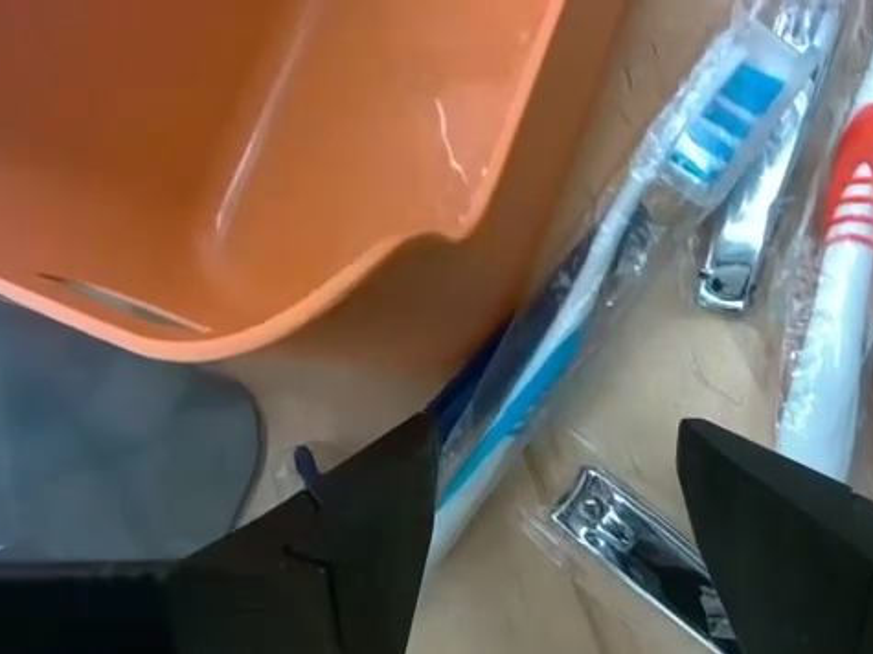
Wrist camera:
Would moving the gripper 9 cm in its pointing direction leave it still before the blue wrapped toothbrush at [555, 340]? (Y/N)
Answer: N
